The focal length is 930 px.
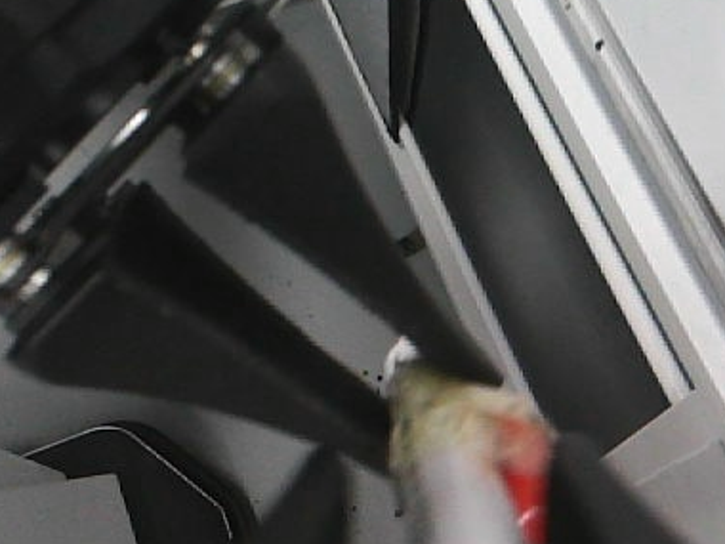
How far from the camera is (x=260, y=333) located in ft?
0.500

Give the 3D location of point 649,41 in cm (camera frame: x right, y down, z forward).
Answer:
(9.1, -7.3, 28.9)

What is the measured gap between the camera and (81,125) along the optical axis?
124 millimetres

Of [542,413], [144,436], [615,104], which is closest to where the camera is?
[615,104]

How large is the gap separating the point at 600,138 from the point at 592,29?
5.0 cm

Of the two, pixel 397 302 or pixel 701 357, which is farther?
pixel 701 357

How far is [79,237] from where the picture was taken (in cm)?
13.7

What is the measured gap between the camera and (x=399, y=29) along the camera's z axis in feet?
2.025

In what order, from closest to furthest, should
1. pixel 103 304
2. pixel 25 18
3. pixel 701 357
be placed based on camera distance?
pixel 25 18 → pixel 103 304 → pixel 701 357

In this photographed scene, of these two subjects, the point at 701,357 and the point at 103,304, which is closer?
the point at 103,304

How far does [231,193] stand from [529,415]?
5.6 centimetres

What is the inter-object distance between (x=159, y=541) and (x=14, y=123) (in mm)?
951

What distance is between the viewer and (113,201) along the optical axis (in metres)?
0.148

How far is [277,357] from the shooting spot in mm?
151

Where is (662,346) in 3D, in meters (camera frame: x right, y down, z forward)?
(0.122, 0.030, 0.371)

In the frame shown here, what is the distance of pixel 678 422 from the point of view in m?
0.371

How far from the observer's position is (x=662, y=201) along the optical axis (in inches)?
13.29

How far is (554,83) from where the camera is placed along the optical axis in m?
0.367

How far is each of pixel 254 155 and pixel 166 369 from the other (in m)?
0.036

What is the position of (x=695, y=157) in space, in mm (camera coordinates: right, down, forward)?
(105, -36, 286)

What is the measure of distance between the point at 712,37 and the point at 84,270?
19.2 centimetres

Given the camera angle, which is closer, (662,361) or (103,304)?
(103,304)
